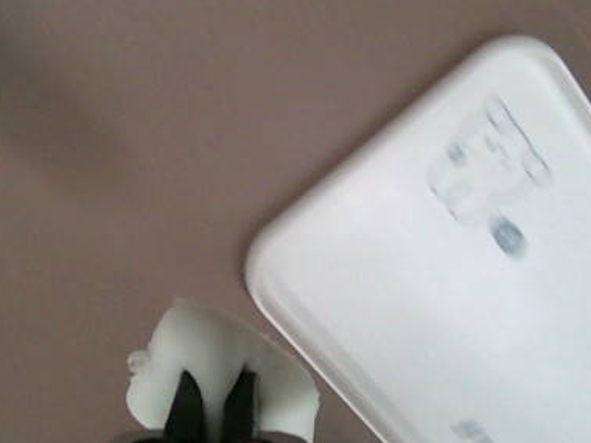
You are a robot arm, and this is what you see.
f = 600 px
The distance from the point at (x=355, y=132) to the bun near (x=221, y=359) is 214mm.
When the point at (x=353, y=6) and the bun near (x=221, y=359) are compared by distance to the camera, the closer is the bun near (x=221, y=359).
The camera is separated from the point at (x=324, y=188) by 344mm.
The actual distance between the point at (x=246, y=294) and the point at (x=487, y=10) is close to 211mm.
Along the camera's viewing axis, the point at (x=352, y=112) is 339mm out.
